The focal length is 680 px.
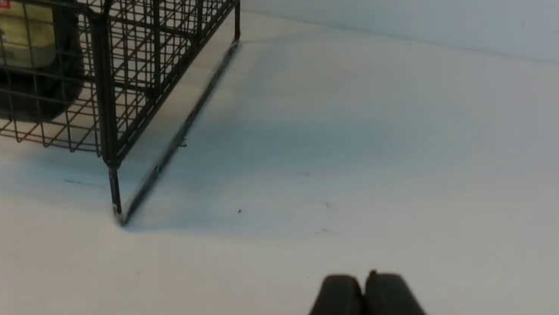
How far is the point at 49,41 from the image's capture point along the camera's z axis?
338 millimetres

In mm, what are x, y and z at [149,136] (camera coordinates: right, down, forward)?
(-80, -13, 432)

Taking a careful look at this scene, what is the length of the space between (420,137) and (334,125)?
5.9 centimetres

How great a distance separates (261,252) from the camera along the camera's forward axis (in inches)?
14.02

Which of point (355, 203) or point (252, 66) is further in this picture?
point (252, 66)

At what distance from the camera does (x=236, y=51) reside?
0.54m

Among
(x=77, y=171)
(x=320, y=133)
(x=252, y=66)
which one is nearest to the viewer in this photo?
(x=77, y=171)

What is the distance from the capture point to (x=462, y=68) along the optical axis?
54.2 cm

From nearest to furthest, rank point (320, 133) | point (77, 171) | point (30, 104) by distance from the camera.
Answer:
point (30, 104) → point (77, 171) → point (320, 133)

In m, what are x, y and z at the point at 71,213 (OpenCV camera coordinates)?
(-0.108, 0.029, 0.370)

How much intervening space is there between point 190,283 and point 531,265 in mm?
180

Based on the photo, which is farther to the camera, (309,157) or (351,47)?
(351,47)

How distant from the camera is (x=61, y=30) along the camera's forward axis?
1.122 feet

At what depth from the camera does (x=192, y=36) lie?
439 millimetres

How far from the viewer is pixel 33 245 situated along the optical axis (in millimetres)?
351

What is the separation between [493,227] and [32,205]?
9.95 inches

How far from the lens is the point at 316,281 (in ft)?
1.12

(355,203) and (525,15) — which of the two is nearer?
(355,203)

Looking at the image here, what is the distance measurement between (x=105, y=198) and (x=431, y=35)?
32.1 centimetres

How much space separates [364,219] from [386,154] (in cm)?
6.9

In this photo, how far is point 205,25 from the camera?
0.46 metres

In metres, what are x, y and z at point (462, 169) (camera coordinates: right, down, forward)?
(0.117, 0.008, 0.428)

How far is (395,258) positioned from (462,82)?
21.7cm
